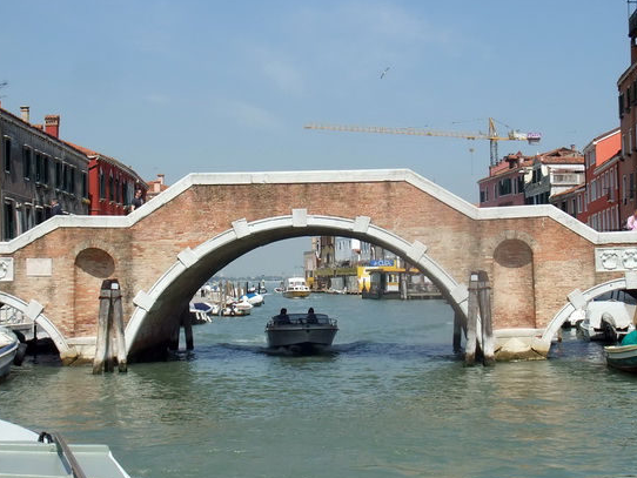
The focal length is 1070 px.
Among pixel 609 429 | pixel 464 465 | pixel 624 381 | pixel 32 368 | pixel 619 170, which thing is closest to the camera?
pixel 464 465

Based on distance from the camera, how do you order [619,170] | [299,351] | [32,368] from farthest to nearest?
1. [619,170]
2. [299,351]
3. [32,368]

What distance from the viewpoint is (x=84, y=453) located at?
21.5ft

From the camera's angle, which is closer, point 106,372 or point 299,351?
point 106,372

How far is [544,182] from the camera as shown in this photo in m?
56.9

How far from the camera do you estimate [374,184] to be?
22299 millimetres

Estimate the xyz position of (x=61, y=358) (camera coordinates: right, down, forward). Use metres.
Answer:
(-5.53, 2.58, 23.27)

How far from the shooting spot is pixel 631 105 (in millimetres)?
39253

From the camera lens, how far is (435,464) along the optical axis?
38.7 feet

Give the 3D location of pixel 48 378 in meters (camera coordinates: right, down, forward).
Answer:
(-5.27, 2.73, 21.14)

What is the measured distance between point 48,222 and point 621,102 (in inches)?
1037

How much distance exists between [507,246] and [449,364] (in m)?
3.11

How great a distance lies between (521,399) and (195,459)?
21.2ft

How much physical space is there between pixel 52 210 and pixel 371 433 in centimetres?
2586

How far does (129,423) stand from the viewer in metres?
15.4

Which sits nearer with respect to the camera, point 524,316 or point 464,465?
point 464,465

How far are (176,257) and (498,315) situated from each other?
683 centimetres

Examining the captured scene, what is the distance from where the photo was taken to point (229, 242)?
22542mm

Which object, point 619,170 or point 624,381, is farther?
point 619,170

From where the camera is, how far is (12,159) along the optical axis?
3350 cm

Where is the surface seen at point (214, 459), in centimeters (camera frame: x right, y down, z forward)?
(-118, 251, 1228)

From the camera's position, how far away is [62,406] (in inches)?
675

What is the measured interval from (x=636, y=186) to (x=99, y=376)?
944 inches
